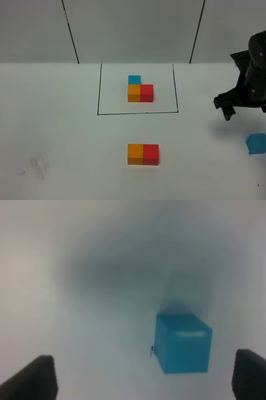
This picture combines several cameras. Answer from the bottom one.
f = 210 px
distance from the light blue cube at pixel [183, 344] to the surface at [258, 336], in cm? Estimated: 11.9 centimetres.
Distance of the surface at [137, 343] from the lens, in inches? About 8.9 inches from the camera.
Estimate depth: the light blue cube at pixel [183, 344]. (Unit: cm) Somewhere near 18.4 centimetres.
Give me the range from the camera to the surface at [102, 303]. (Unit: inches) Close to 8.4 inches.
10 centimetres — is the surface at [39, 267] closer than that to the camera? No.
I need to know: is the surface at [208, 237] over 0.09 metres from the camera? Yes.
